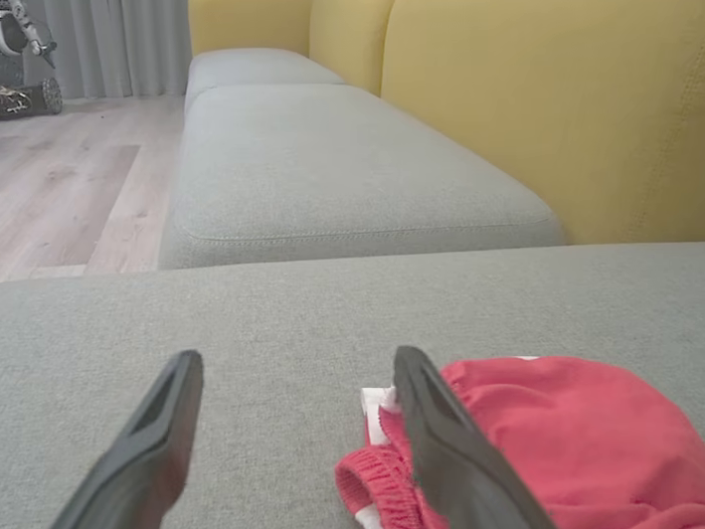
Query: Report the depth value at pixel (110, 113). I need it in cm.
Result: 284.0 centimeters
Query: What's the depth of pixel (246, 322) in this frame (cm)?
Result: 34.9 centimeters
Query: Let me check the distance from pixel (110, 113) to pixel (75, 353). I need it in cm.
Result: 298.0 centimeters
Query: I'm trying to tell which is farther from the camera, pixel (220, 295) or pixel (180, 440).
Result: pixel (220, 295)
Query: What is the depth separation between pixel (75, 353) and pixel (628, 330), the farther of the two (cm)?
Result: 5.3 centimeters
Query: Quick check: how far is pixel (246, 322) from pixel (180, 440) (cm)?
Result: 27.6 centimeters
